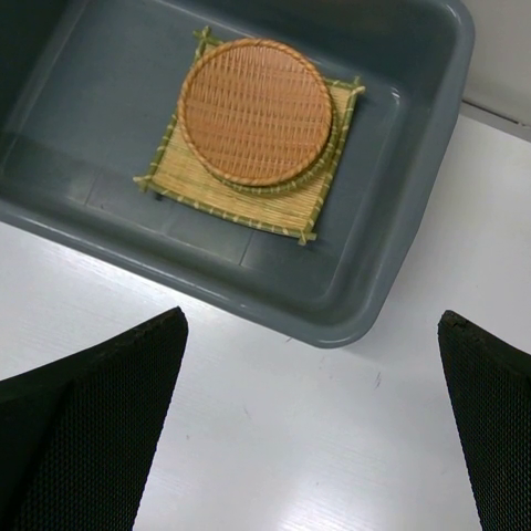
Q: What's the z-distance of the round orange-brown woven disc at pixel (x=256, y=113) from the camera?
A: The distance between the lens and the round orange-brown woven disc at pixel (x=256, y=113) is 52.0 centimeters.
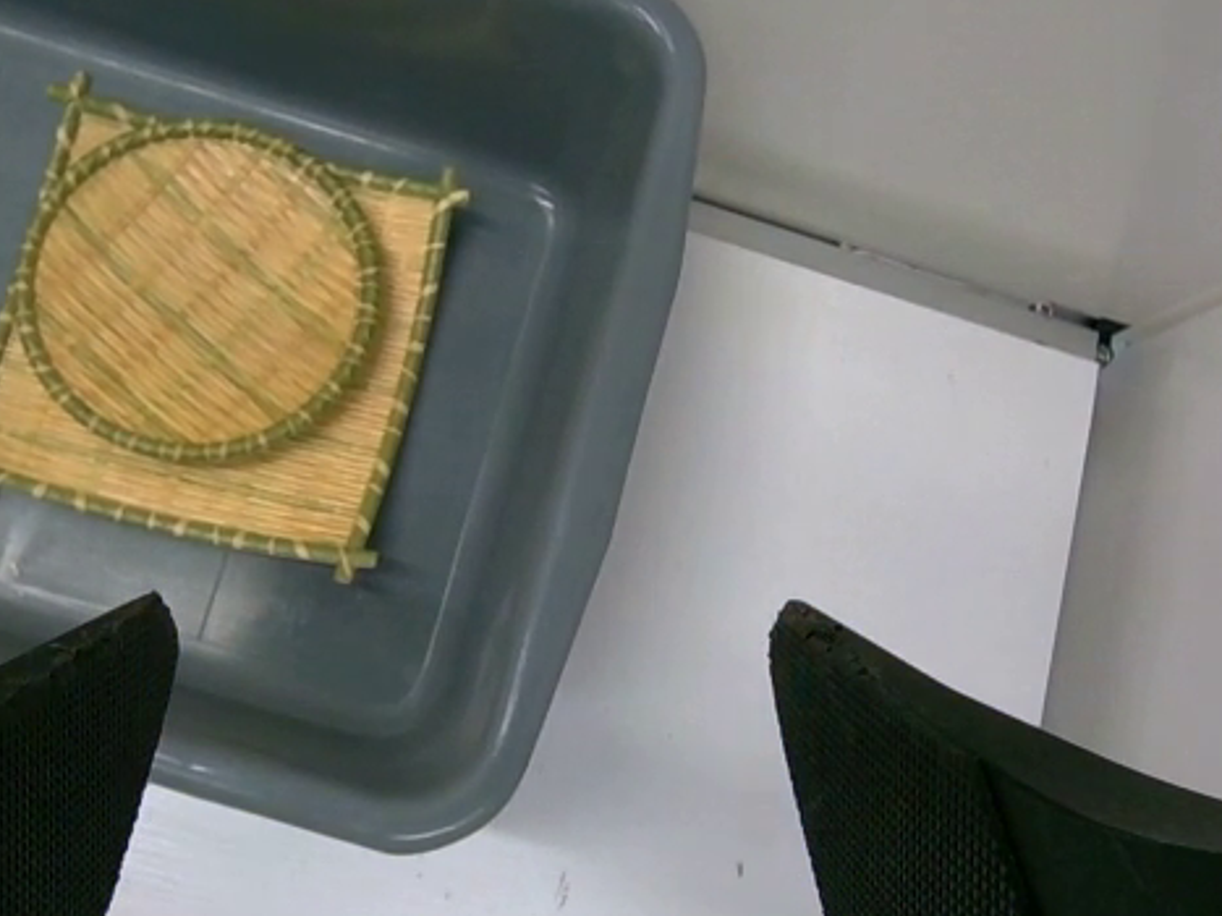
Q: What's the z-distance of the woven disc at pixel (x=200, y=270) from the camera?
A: The distance between the lens and the woven disc at pixel (x=200, y=270) is 51.5 centimeters.
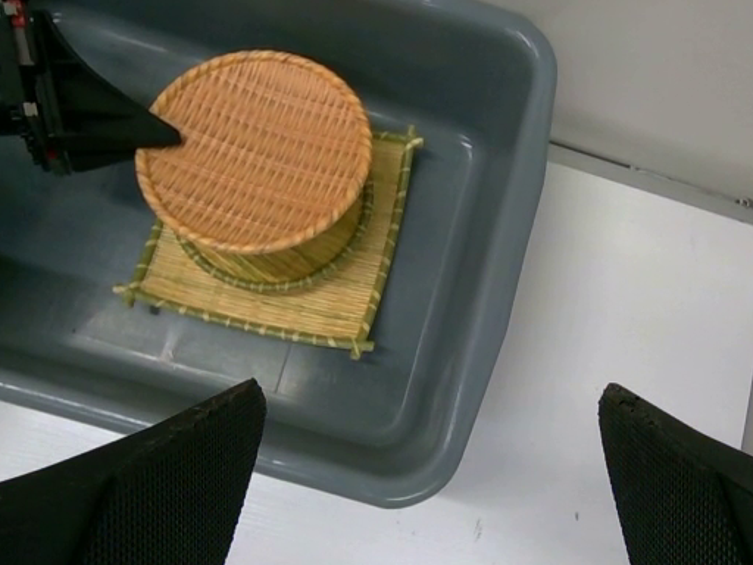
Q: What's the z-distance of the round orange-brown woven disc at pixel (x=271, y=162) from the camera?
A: The distance between the lens and the round orange-brown woven disc at pixel (x=271, y=162) is 45.8 centimeters.
